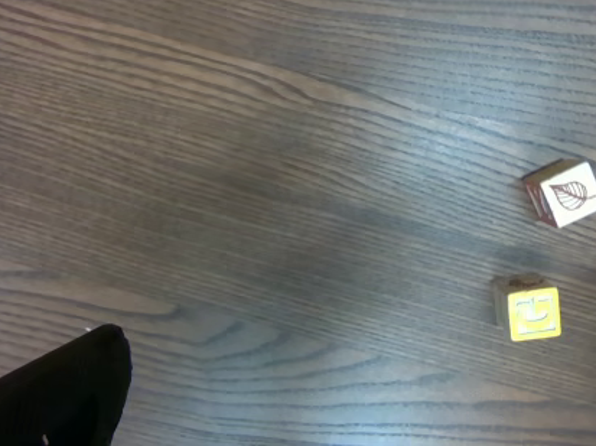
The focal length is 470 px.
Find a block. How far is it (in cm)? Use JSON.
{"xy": [562, 186], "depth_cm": 26.7}
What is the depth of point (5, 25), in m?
0.28
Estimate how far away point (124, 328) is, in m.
0.30
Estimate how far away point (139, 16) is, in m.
0.28
